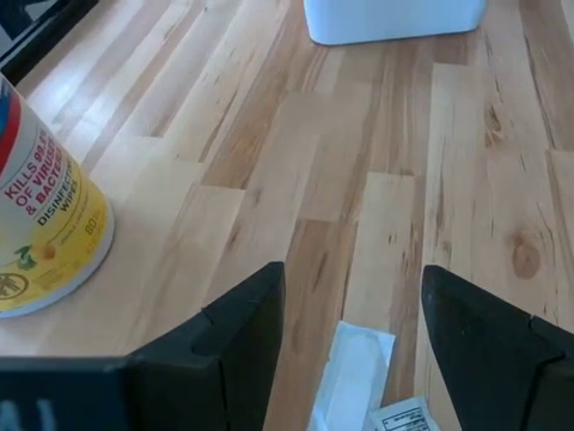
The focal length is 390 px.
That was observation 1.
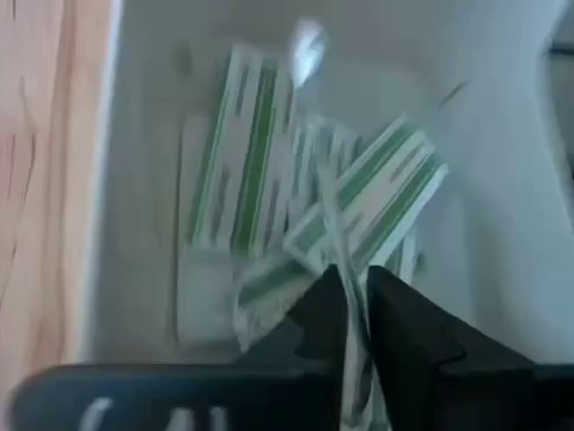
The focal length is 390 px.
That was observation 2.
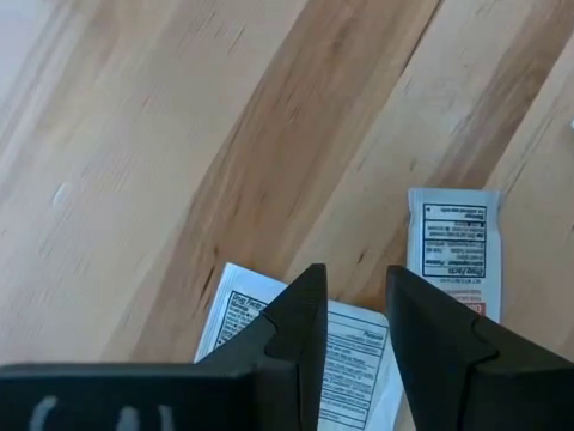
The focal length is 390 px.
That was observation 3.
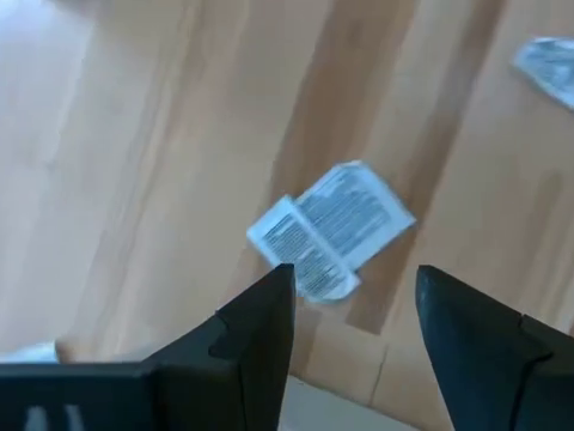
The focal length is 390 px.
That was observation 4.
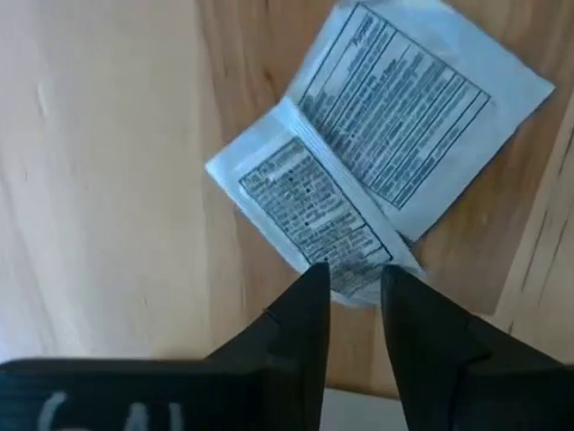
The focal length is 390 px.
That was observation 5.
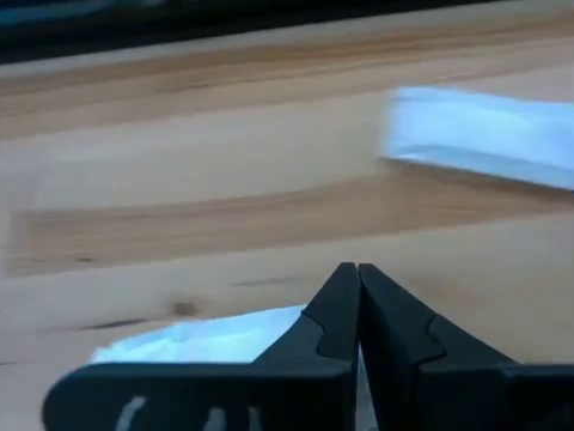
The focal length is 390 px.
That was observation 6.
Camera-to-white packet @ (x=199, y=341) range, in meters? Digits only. 0.126
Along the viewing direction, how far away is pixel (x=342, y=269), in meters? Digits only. 0.100
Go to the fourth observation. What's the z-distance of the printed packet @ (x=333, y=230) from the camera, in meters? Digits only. 0.211
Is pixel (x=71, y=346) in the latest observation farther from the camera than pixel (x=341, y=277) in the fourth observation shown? no
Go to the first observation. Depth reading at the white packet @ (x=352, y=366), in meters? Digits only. 0.213
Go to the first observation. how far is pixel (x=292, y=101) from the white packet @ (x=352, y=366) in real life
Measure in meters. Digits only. 0.236
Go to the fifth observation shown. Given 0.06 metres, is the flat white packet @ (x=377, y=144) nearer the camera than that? no
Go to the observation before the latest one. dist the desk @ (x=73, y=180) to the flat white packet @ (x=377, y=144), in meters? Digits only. 0.091
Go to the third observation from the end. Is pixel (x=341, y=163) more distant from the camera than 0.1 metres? yes
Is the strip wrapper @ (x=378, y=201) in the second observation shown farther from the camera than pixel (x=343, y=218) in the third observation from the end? no
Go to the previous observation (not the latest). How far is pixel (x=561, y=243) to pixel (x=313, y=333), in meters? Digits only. 0.073
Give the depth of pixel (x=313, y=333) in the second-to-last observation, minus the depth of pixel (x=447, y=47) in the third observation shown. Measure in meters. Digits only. -0.064
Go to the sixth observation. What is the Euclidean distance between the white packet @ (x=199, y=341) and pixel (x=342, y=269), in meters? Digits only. 0.056
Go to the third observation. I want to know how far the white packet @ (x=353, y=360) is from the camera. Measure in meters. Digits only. 0.130
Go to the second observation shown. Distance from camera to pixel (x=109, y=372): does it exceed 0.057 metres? no
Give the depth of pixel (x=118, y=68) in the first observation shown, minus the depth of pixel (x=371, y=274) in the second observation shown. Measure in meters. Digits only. 0.319
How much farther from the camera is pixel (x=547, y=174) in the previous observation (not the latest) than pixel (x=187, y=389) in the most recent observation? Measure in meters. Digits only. 0.052
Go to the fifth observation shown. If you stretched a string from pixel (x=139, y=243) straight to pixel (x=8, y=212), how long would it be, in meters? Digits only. 0.046
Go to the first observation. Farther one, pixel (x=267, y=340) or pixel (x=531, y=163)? pixel (x=531, y=163)
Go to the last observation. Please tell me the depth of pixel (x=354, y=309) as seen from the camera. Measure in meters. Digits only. 0.076
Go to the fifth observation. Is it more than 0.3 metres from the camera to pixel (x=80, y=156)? no
